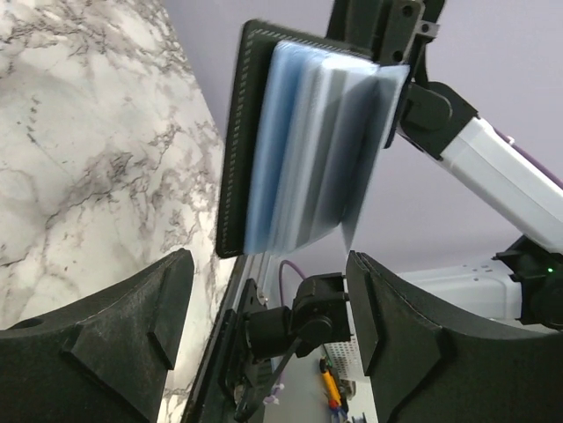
Question: fingertips to the card holder located at (260, 35), forward component along the gripper's pointing direction only?
Answer: About 5.0 cm

Question: How far laterally do the gripper fingers have to travel to be aligned with the card holder located at (260, 35)?
Answer: 0.2 cm left

